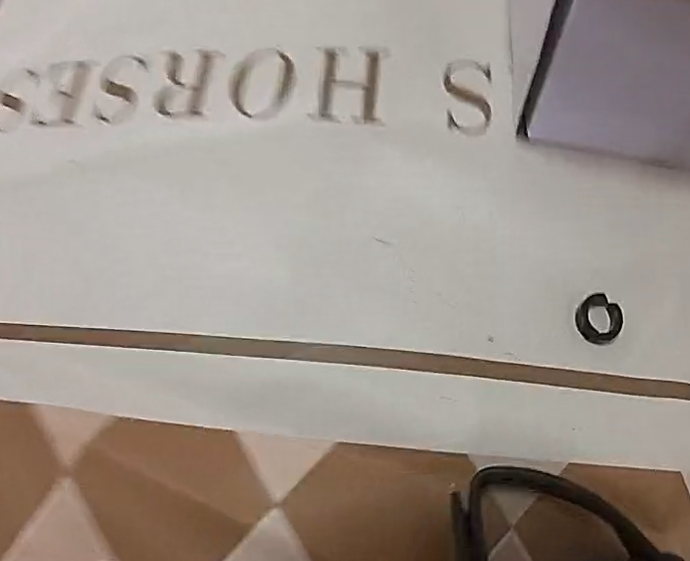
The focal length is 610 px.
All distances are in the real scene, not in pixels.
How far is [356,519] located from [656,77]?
5.47 inches

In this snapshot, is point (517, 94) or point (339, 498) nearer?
point (339, 498)

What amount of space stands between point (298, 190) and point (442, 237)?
0.043 metres

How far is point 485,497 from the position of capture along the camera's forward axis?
14.3 cm

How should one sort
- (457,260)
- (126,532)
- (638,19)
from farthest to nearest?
(457,260)
(126,532)
(638,19)

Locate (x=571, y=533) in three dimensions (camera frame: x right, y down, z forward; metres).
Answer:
(0.058, 0.062, 0.139)

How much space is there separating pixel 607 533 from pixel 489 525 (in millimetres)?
33

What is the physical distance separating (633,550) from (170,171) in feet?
0.545

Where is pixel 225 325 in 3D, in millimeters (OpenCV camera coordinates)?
(-32, 12, 162)

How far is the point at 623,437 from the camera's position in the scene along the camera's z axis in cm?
14.6

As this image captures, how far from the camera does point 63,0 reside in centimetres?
21.6

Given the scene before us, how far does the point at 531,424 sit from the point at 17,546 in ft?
0.481

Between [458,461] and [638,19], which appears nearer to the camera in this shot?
[638,19]

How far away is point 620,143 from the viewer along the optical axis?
0.172 m

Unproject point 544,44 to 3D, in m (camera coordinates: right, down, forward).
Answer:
(0.049, -0.061, 0.141)

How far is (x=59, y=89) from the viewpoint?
0.649 ft

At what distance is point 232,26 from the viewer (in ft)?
0.659

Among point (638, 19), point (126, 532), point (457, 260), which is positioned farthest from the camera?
point (457, 260)

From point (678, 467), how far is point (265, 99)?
0.535 feet

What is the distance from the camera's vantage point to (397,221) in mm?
170

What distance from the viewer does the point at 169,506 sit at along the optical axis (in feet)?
0.478

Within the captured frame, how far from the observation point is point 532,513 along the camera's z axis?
0.141m
